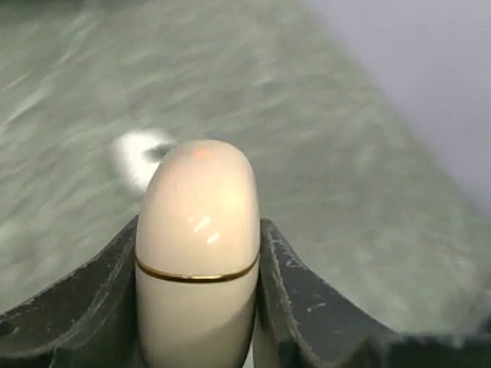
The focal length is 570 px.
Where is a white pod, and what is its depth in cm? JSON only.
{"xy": [198, 235], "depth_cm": 9.8}
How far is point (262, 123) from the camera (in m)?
0.561
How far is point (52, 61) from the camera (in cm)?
45.2
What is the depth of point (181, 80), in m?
0.531
